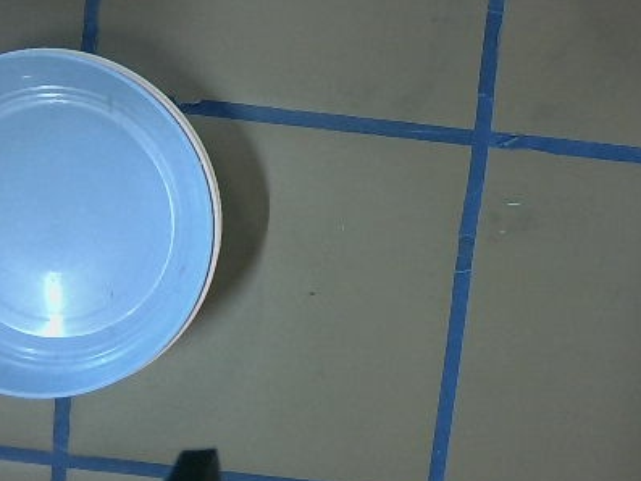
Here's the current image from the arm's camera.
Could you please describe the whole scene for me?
A shiny, light blue round plate or shallow dish sits at the left, partly out of view, with a pale rim showing along its edge. It rests on a plain brownish-grey surface marked with strips of blue tape that form a grid. A small dark shape pokes in at the bottom edge.
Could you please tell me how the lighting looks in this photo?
Rather dim, with a bright glare spot.
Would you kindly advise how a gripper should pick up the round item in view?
Please grip it gently by the rim and keep it level while lifting.
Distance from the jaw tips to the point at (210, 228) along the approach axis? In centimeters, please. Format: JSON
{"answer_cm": 28.9}
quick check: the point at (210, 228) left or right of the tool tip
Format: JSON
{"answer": "left"}
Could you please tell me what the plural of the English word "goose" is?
The plural of "goose" is "geese".
